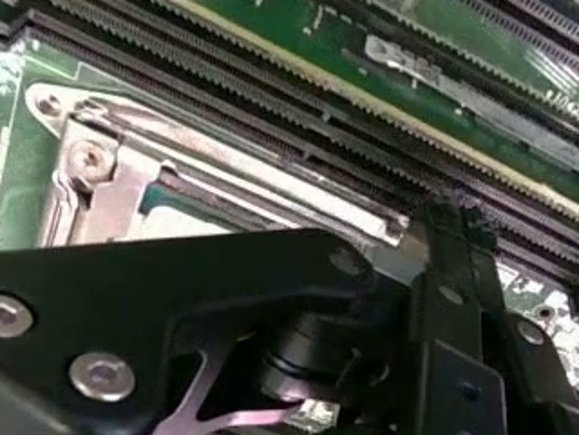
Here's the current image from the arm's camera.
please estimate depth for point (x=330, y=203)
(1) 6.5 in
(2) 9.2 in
(1) 6.5 in
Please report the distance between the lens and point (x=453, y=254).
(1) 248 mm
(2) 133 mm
(2) 133 mm
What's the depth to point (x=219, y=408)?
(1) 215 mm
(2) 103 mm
(2) 103 mm
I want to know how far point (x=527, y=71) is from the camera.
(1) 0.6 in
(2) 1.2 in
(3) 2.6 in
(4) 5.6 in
(4) 5.6 in
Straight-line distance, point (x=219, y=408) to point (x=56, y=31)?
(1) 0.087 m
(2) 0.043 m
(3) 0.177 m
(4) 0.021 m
(1) 0.087 m
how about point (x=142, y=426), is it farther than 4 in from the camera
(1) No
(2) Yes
(1) No
